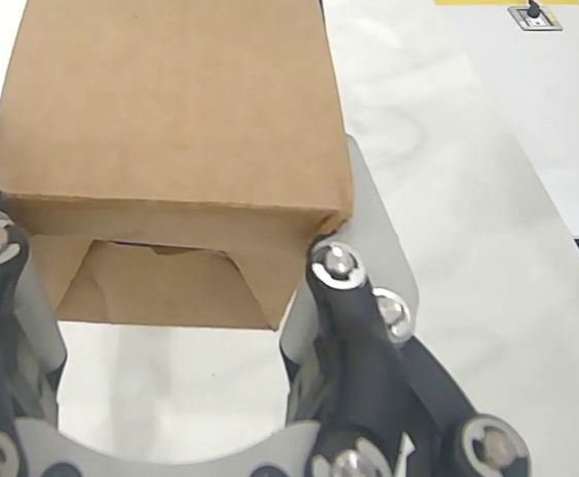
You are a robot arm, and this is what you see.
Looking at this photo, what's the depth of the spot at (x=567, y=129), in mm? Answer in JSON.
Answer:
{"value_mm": 1315}
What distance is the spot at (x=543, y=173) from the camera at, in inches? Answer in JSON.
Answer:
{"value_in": 30.0}
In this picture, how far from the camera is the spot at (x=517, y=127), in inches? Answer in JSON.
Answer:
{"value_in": 51.4}
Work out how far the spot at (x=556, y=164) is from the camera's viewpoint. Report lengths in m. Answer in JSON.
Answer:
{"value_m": 1.248}
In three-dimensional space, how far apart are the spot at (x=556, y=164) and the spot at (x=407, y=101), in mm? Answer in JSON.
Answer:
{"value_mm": 976}
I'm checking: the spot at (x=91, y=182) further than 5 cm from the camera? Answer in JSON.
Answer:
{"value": true}
